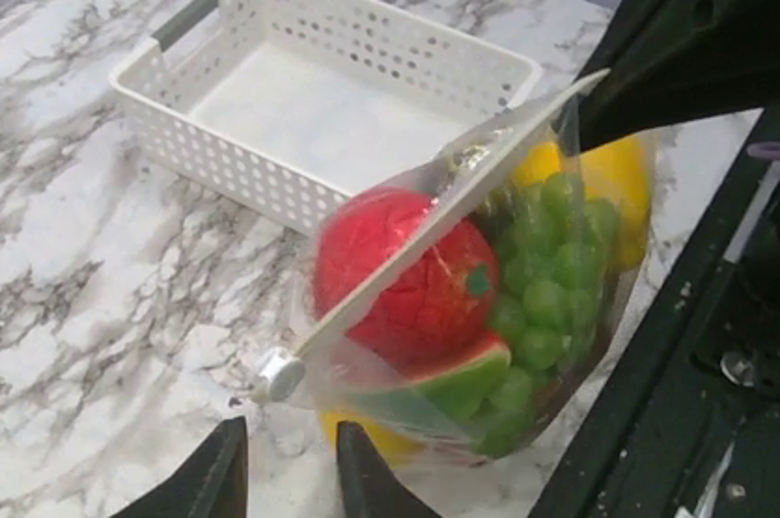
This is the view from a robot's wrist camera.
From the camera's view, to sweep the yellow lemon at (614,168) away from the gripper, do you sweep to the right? yes
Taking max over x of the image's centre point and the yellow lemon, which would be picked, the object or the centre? the object
